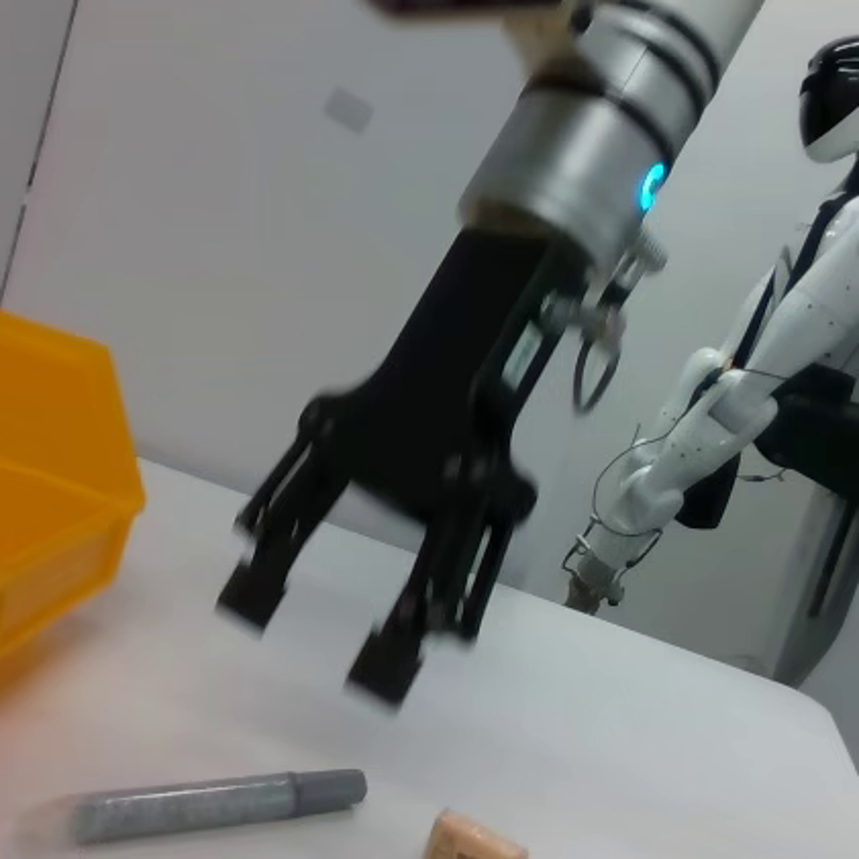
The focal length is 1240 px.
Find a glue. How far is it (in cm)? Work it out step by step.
Position in the image: (213, 804)
Edges: (19, 828), (366, 789)
Apparent size = √((366 - 19)² + (828 - 789)²) = 349 px
True size ≈ 12.3 cm
Distance = focal length · true size / apparent size = 1240 · 12.3 / 349 = 43.7 cm
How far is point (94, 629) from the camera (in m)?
0.551
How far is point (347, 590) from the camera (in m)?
0.699
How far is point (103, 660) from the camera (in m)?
0.523
